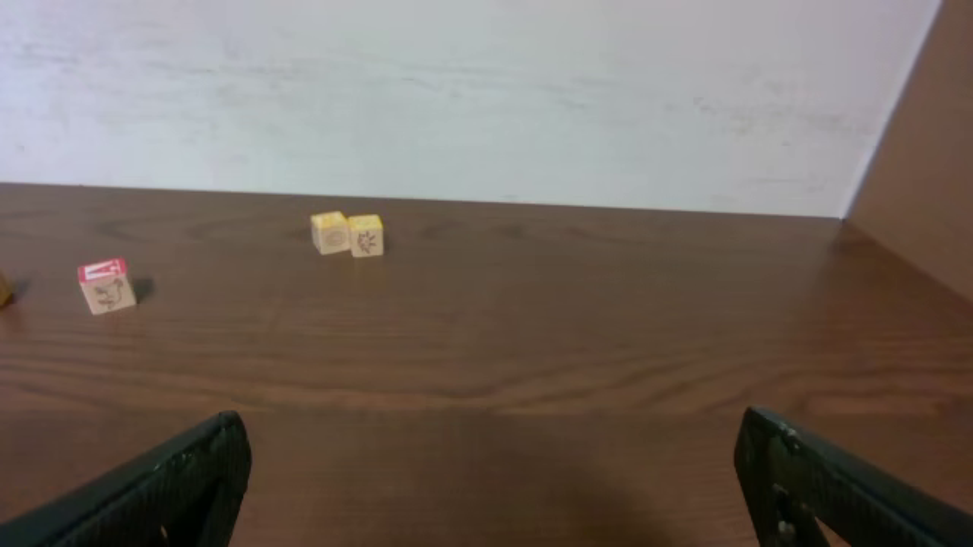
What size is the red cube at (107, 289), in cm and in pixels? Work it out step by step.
Physical size ≈ 3.7 cm
Endpoints: (100, 264), (113, 311)
Size in pixels = √((113 − 100)² + (311 − 264)²) = 49 px
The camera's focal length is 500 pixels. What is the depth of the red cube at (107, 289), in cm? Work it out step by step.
Depth = focal length × physical size / size in pixels = 500 × 3.7 / 49 = 37.8 cm
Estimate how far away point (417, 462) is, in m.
0.283
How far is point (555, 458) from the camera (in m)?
0.289
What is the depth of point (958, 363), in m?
0.387
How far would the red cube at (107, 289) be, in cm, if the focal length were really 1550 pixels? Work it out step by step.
Depth = focal length × physical size / size in pixels = 1550 × 3.7 / 49 = 117.0 cm
